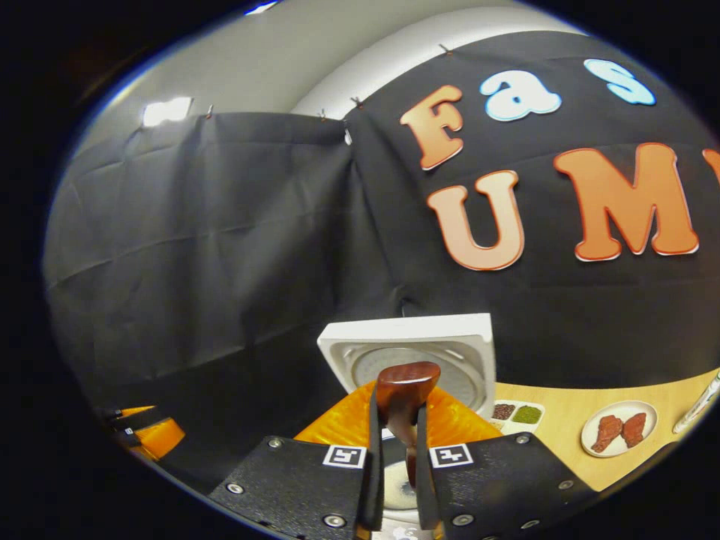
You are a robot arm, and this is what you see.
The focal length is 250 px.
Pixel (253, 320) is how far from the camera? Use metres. Roughly 0.641 m from the viewpoint.
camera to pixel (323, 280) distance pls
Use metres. Pixel (323, 280) sits about 0.845 m away.
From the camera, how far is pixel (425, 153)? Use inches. It's roughly 29.7 in from the lens.
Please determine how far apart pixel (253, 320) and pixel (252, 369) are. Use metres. Approximately 0.163 m.
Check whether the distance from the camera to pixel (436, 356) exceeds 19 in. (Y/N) N
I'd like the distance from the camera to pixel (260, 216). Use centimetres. It's roughly 75.6 cm from the lens.
